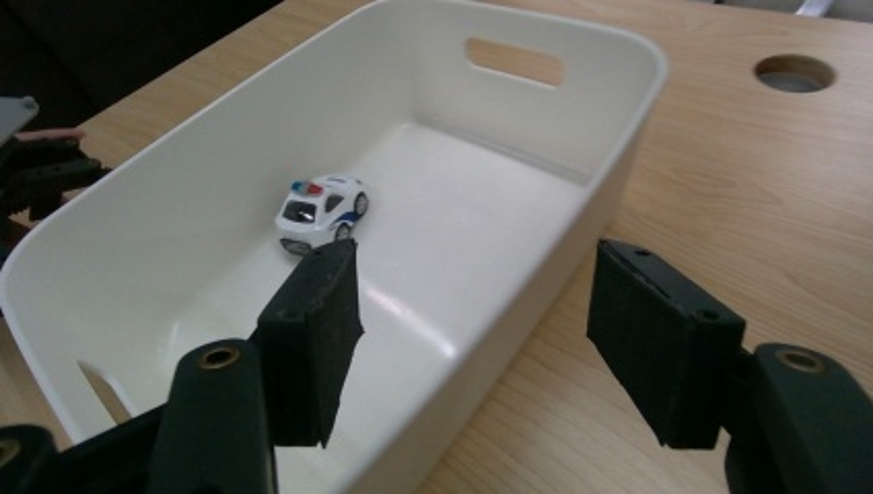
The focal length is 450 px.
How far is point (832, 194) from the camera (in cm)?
25.4
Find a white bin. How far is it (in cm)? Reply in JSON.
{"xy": [489, 153], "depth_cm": 32.1}
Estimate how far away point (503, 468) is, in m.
0.197
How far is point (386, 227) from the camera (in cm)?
29.4
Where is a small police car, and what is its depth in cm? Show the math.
Position in the image: (326, 204)
Endpoints: (276, 223), (368, 200)
Apparent size = √((368 − 276)² + (223 − 200)²) = 95 px
Real size ≈ 6.0 cm
Depth = focal length × real size ÷ apparent size = 450 × 6.0 ÷ 95 = 28.4 cm
